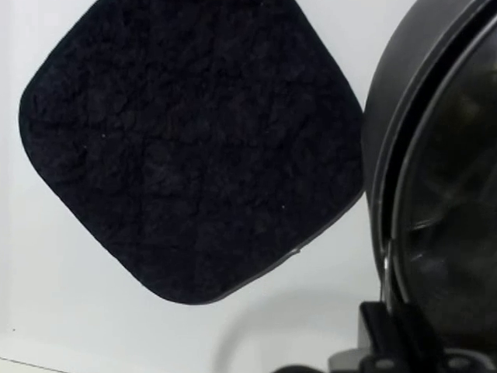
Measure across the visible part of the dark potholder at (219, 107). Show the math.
True size ≈ 16.3 cm
Endpoints: (73, 212), (317, 37)
Apparent size = √((317 − 73)² + (212 − 37)²) = 300 px
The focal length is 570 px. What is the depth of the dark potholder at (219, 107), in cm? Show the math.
Depth = focal length × true size ÷ apparent size = 570 × 16.3 ÷ 300 = 31.0 cm
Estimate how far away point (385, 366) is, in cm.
12.6
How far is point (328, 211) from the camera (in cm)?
31.1
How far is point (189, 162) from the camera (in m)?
0.301
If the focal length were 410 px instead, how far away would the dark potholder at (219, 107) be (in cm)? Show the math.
Depth = focal length × true size ÷ apparent size = 410 × 16.3 ÷ 300 = 22.3 cm
